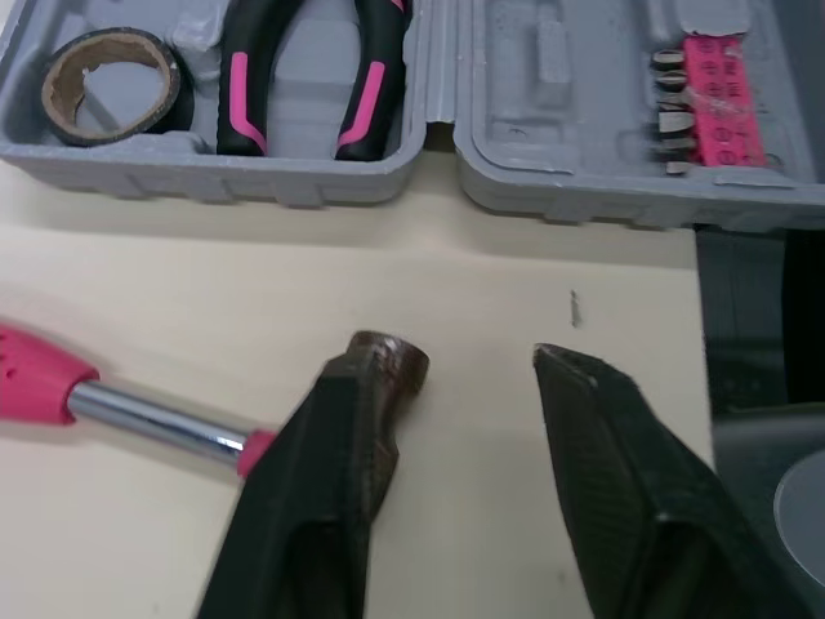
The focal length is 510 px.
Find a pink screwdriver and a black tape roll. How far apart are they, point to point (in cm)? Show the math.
Pink screwdriver: pixel (49, 387), depth ≈ 12.0 cm
Black tape roll: pixel (110, 45), depth ≈ 14.8 cm
Offset across the image ≈ 9.6 cm
Depth offset = 14.8 - 12.0 = 2.8 cm
Distance = sqrt(offset across the image^2 + depth offset^2) = sqrt(9.6^2 + 2.8^2) = 10.0 cm
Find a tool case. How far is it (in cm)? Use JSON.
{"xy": [543, 83], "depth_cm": 14.8}
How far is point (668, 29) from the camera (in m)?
0.146
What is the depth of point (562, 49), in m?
0.152
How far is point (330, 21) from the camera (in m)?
0.163
